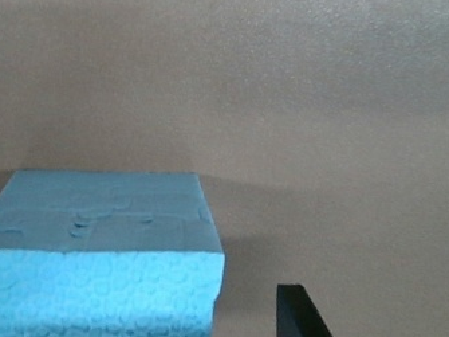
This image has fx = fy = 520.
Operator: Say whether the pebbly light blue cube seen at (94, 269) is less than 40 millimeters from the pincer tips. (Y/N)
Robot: N
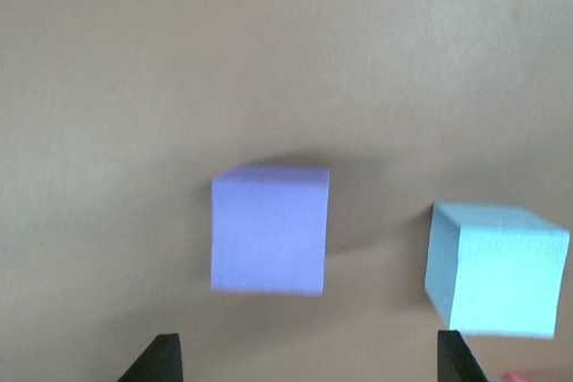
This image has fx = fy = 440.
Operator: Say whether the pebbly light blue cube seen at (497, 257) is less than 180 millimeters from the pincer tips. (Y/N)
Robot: Y
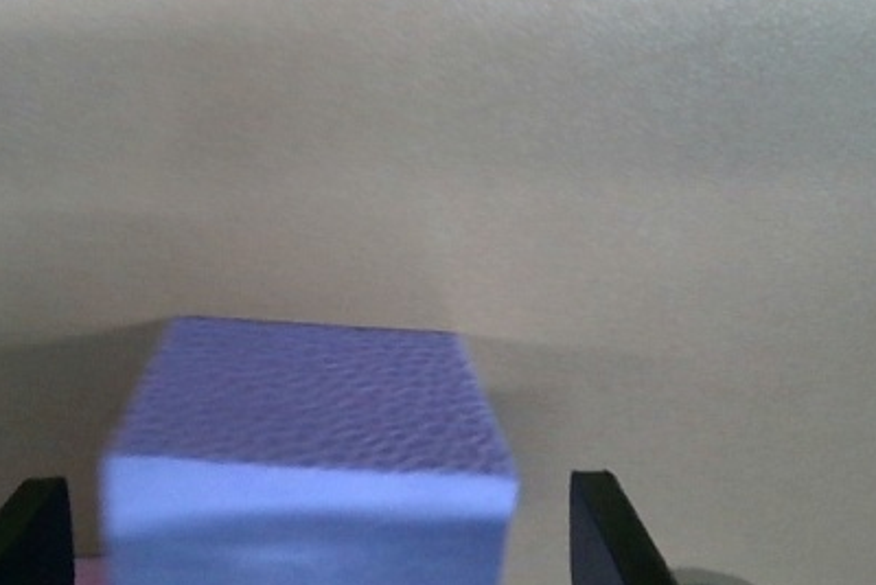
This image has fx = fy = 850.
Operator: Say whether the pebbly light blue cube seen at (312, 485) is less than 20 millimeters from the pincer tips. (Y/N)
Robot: N
